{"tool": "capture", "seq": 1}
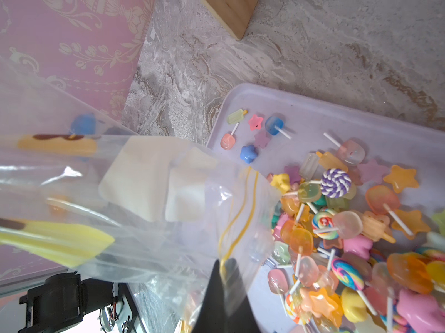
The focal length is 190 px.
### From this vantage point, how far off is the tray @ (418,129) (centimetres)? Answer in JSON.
{"value_cm": 15.3}

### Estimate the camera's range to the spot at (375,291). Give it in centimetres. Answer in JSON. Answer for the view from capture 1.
{"value_cm": 14.6}

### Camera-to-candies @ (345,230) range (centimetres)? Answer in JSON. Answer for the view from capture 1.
{"value_cm": 16.1}

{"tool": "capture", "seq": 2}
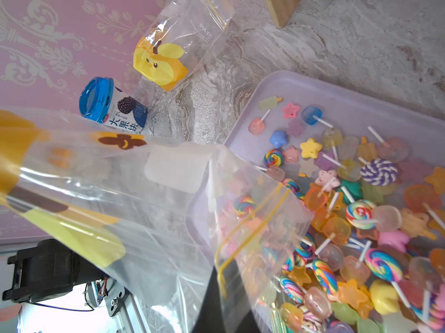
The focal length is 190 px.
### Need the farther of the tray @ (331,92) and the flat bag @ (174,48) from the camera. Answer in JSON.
{"value": "flat bag"}

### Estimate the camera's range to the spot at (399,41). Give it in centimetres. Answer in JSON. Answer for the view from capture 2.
{"value_cm": 20.1}

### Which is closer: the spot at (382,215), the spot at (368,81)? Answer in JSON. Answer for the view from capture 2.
{"value": "spot at (382,215)"}

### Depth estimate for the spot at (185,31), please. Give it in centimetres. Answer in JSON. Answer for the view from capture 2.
{"value_cm": 29.9}

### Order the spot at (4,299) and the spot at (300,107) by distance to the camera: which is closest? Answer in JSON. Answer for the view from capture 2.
{"value": "spot at (300,107)"}

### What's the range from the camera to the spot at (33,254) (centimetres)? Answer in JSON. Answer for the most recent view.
{"value_cm": 32.9}

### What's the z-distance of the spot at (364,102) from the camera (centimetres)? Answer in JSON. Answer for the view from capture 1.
{"value_cm": 18.6}

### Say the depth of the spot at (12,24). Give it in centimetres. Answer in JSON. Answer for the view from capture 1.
{"value_cm": 38.1}

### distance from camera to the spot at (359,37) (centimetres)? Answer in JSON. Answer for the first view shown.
{"value_cm": 19.3}

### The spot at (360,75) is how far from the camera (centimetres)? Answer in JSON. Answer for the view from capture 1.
{"value_cm": 18.9}

